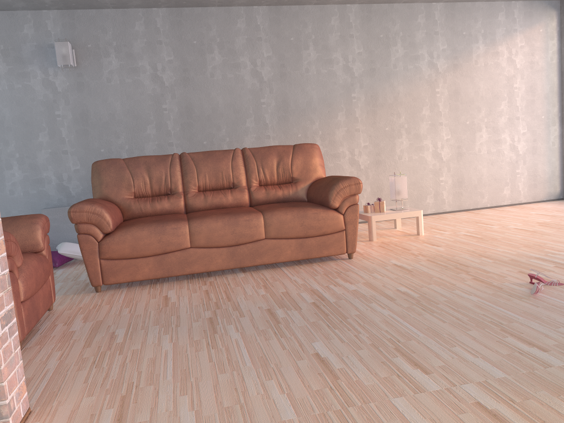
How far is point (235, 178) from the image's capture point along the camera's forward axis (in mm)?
4299

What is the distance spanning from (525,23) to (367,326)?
5.21 metres

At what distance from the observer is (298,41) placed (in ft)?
17.6

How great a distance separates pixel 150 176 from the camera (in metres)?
4.17

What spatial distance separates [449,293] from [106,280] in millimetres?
2318

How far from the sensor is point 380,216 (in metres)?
4.55

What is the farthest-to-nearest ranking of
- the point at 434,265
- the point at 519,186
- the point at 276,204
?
the point at 519,186
the point at 276,204
the point at 434,265

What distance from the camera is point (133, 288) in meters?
3.54

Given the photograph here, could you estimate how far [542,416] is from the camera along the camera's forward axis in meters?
1.51

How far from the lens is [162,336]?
98.3 inches

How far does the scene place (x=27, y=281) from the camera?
255 cm

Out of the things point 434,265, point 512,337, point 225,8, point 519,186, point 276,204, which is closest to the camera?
point 512,337

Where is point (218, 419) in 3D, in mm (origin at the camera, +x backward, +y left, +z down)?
(-1647, 215, 703)

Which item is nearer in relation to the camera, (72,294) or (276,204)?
(72,294)

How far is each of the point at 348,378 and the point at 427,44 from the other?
190 inches

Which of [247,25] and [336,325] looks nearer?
[336,325]

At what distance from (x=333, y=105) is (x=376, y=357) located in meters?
3.93

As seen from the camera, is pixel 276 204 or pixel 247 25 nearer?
pixel 276 204

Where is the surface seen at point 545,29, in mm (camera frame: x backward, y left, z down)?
(-6004, -3240, -2238)

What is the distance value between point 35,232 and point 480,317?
8.40ft

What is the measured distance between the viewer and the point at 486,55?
19.2 ft

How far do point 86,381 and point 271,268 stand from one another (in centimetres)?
193

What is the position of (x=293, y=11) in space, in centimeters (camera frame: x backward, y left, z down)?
(-532, -13, -218)
